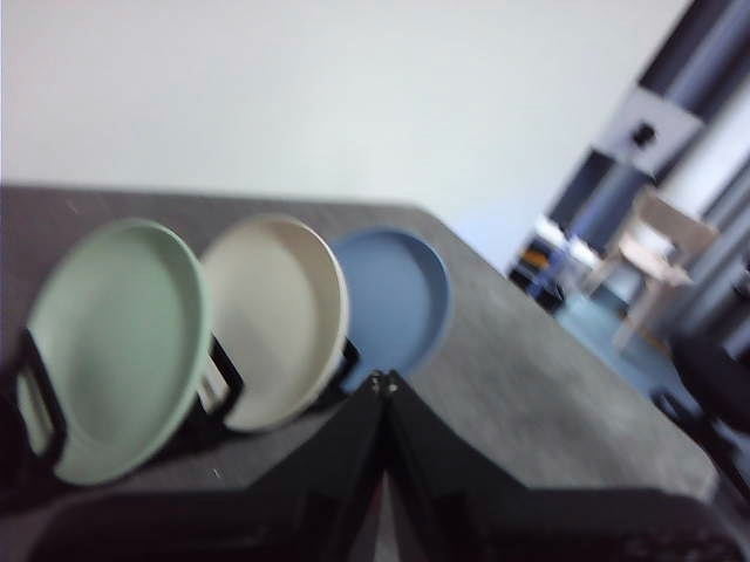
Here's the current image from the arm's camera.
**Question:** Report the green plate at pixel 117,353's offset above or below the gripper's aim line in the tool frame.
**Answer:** 12.8 cm down

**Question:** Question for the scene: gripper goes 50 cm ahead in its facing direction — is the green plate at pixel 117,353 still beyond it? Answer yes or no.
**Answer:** no

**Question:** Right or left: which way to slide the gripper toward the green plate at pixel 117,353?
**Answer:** left

